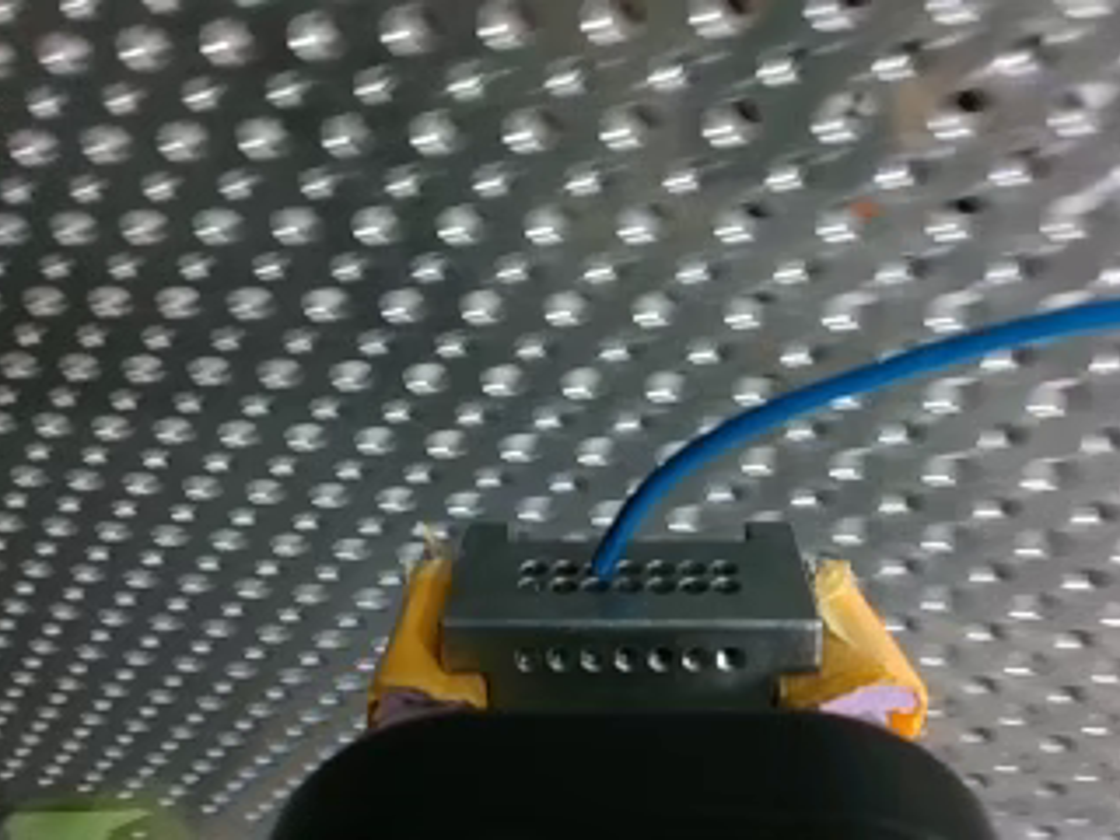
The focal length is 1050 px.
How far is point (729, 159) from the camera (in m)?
0.200
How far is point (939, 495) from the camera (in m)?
0.237
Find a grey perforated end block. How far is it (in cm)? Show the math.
Position in the image: (680, 635)
Endpoints: (446, 617), (817, 617)
Size in pixels = 817 - 446 = 371 px
Physical size ≈ 4.0 cm
Distance = focal length · physical size / size in pixels = 1050 · 4.0 / 371 = 11.3 cm
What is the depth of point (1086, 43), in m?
0.173
